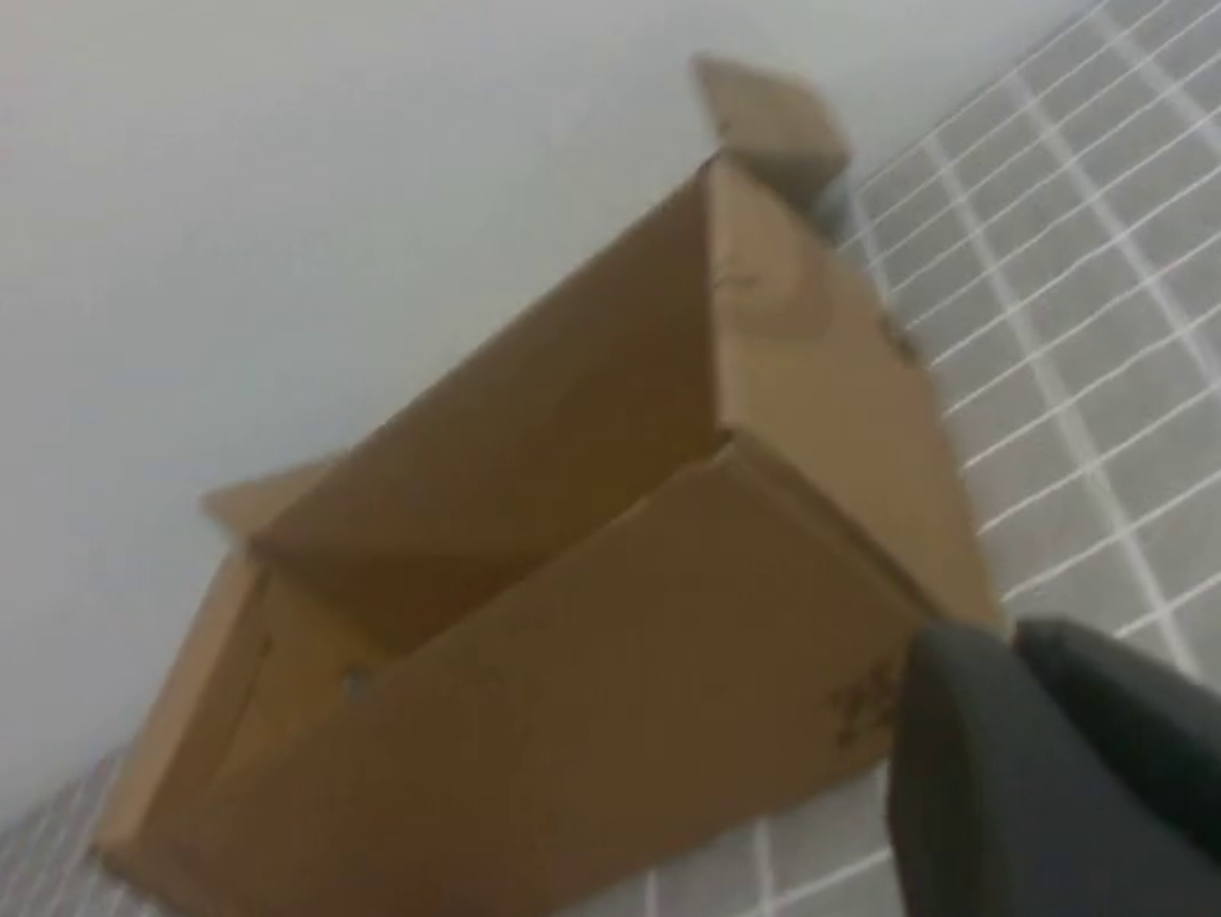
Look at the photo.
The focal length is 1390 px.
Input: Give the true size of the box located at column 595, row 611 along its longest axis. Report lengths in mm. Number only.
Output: 354
